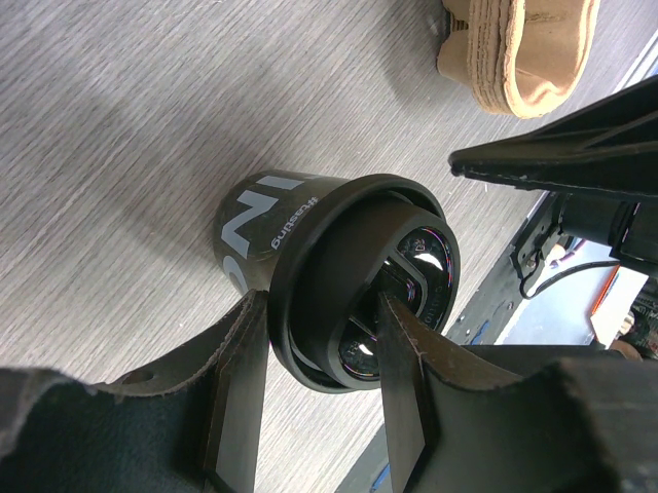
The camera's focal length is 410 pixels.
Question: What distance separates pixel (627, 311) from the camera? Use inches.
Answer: Measured from the camera, pixel (627, 311) is 33.1 inches away.

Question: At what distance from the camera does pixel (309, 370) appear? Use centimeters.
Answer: The camera is separated from pixel (309, 370) by 14.5 centimeters.

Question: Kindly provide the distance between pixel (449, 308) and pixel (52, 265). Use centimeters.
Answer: Taking depth into account, pixel (449, 308) and pixel (52, 265) are 16.8 centimeters apart.

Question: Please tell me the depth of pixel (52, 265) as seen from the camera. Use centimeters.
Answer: The range from the camera to pixel (52, 265) is 16.8 centimeters.

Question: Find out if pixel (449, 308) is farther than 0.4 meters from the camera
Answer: No.

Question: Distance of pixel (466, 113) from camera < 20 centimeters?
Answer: No.

